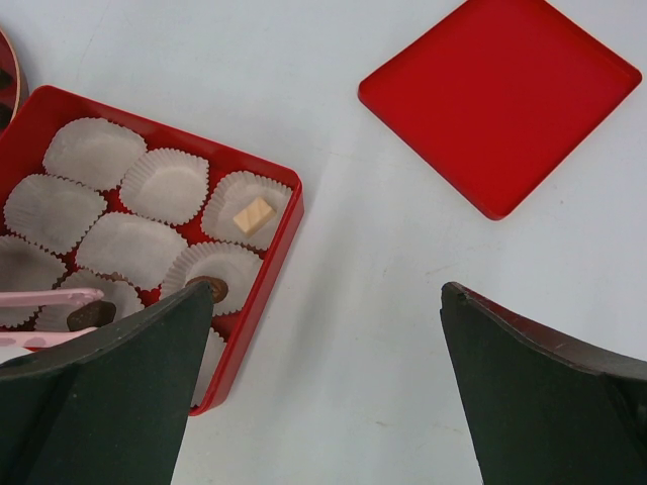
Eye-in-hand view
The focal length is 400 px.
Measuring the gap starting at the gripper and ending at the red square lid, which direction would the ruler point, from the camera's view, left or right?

Right.

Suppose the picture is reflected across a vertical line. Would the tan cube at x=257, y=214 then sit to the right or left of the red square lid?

Right.

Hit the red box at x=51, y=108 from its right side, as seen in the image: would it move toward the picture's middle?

No.

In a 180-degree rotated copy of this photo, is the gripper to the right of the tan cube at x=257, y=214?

No.

